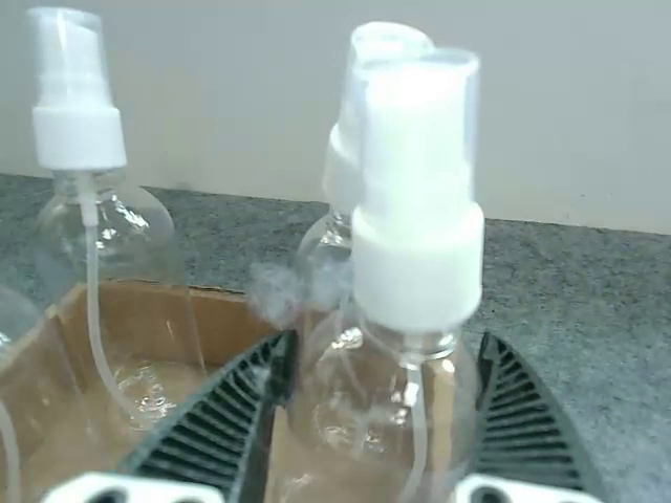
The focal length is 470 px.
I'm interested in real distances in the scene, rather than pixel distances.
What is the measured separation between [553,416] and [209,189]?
12.50 inches

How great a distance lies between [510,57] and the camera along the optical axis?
279 mm

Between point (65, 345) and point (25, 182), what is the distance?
245 millimetres

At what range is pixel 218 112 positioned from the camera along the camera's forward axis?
0.327 metres

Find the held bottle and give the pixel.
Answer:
(404,313)

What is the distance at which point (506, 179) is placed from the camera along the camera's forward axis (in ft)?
1.051

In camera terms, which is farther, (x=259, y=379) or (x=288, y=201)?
(x=288, y=201)

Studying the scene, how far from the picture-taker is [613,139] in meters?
0.295

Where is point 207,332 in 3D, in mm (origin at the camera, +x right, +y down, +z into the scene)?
(-61, 35, 207)

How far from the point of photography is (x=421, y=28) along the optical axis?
0.278m

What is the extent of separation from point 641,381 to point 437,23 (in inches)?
8.52

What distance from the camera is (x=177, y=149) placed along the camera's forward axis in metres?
0.347

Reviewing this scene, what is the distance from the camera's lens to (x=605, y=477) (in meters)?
0.174

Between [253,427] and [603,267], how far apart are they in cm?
26.2

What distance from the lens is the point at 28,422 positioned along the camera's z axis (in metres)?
0.172

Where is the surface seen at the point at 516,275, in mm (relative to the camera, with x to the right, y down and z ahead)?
(100, 14, 279)

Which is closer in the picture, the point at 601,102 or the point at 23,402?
the point at 23,402

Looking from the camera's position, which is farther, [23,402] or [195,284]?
[195,284]
